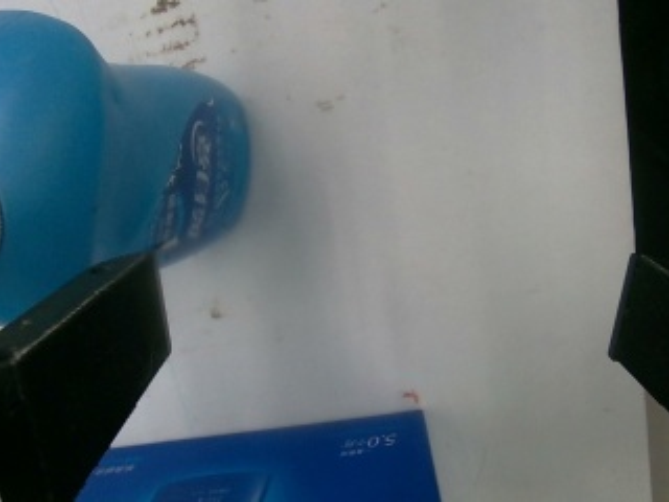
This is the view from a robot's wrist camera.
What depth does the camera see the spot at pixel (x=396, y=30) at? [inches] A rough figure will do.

10 inches

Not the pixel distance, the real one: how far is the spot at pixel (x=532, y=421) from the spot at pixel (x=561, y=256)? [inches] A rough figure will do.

4 inches

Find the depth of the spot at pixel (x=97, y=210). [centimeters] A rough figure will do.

12 centimeters

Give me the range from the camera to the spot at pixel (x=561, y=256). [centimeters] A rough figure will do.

26 centimeters

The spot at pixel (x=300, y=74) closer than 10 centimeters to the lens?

no

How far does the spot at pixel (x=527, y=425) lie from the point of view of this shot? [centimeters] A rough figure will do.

29 centimeters

